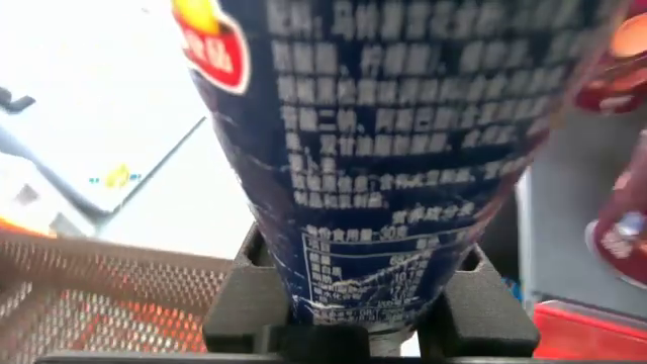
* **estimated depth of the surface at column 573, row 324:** 0.219 m
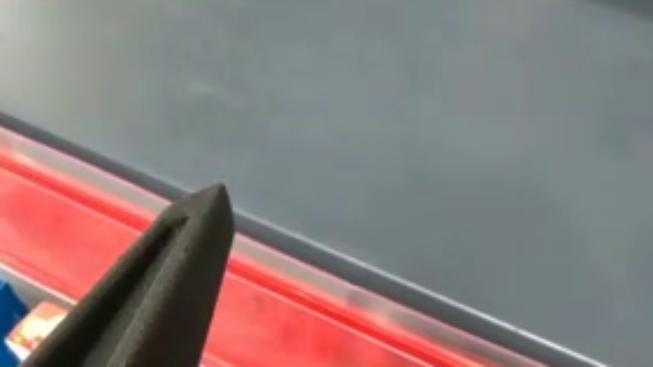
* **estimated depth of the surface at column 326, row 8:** 0.303 m
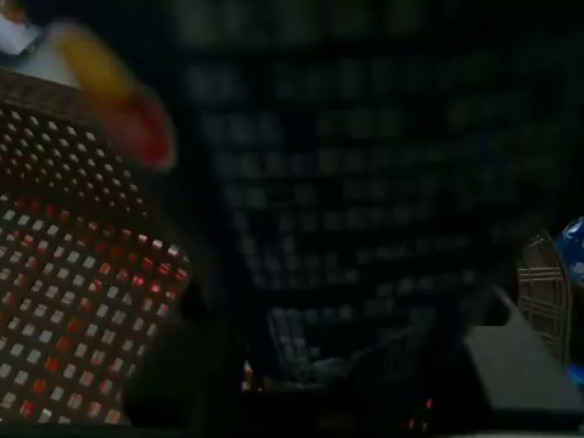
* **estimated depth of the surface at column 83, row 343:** 0.221 m
